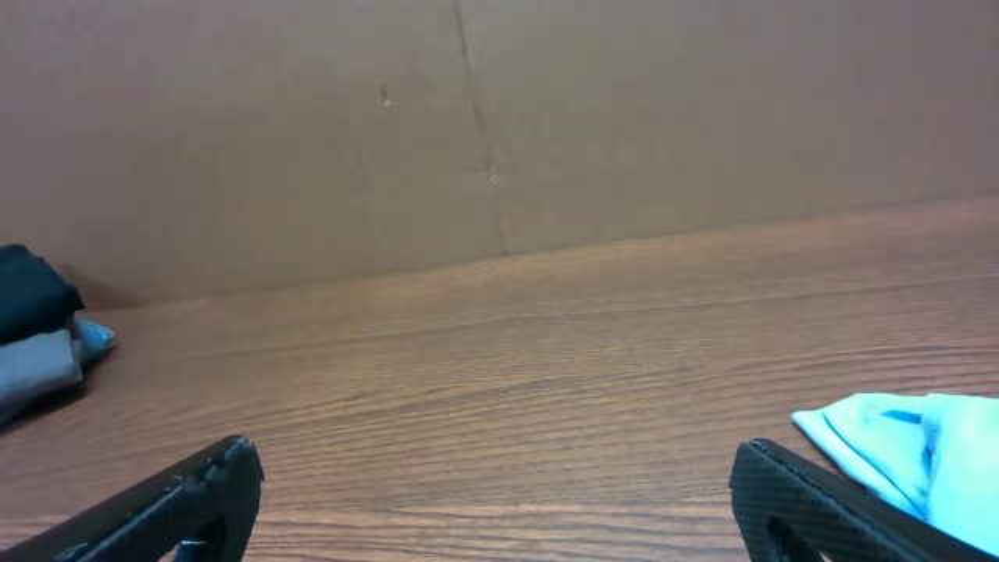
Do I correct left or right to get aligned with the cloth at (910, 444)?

Right

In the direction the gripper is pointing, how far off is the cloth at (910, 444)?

13.5 cm

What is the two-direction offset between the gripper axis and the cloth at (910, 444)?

Right: 21.9 cm and down: 11.9 cm

